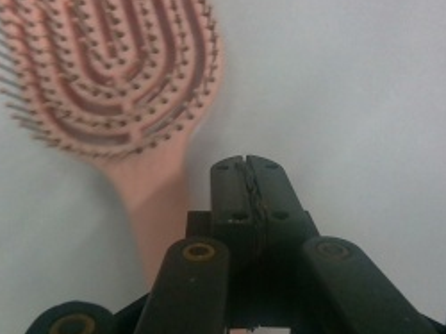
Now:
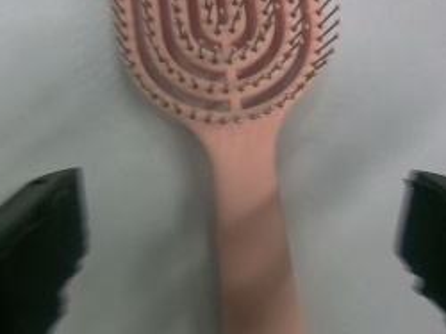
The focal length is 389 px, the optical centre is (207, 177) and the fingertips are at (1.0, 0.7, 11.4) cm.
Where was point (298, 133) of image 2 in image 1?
[222, 140]
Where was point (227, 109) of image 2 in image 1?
[127, 142]
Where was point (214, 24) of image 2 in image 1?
[104, 59]
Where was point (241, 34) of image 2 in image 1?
[132, 64]
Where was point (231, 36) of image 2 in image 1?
[122, 68]
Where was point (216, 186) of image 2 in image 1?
[128, 215]
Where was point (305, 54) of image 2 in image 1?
[202, 70]
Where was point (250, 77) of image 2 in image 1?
[146, 105]
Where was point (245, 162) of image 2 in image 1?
[152, 189]
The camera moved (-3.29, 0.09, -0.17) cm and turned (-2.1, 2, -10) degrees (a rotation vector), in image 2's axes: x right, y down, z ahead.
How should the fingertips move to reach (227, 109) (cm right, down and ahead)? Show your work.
Match in image 1: (127, 142)
Lens distortion: small
Without the rotation = (127, 142) rotated by (2.1, -2, 10) degrees = (121, 113)
Shift in x = 121 - 227 = -106 px
Pixels from centre = 121 - 207 = -86 px
Depth = (focal length * move right - pixels from centre * move ahead) / shift = (389 * (-3.29) - (-86) * (-0.17)) / (-106) = (-1279.81 - 14.62) / (-106) = -1294.43 / (-106) = 12.2 cm
Right of the camera = (x - centre x) * depth / focal length = (227 - 207) * 12.2 / 389 = 0.6 cm
Down from the camera = (y - centre y) * depth / focal length = (109 - 177) * 12.2 / 389 = -2.1 cm
Offset = (right, down, depth) - fingertips = (0.6, -2.1, 12.2) - (1.0, 0.7, 11.4) = (-0.4, -2.8, 0.8) cm
If I closed now, would that point be between the fingertips? no
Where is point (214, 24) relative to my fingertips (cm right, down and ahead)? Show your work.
Match in image 1: (104, 59)
Lens distortion: small
Without the rotation = (104, 59) rotated by (2.1, -2, 10) degrees = (112, 24)
Shift in x = 112 - 214 = -102 px
Pixels from centre = 112 - 207 = -95 px
Depth = (focal length * move right - pixels from centre * move ahead) / shift = (389 * (-3.29) - (-95) * (-0.17)) / (-102) = (-1279.81 - 16.15) / (-102) = -1295.96 / (-102) = 12.7 cm
Right of the camera = (x - centre x) * depth / focal length = (214 - 207) * 12.7 / 389 = 0.2 cm
Down from the camera = (y - centre y) * depth / focal length = (24 - 177) * 12.7 / 389 = -5.0 cm
Offset = (right, down, depth) - fingertips = (0.2, -5.0, 12.7) - (1.0, 0.7, 11.4) = (-0.8, -5.7, 1.3) cm
If I closed now, would that point be between the fingertips? no
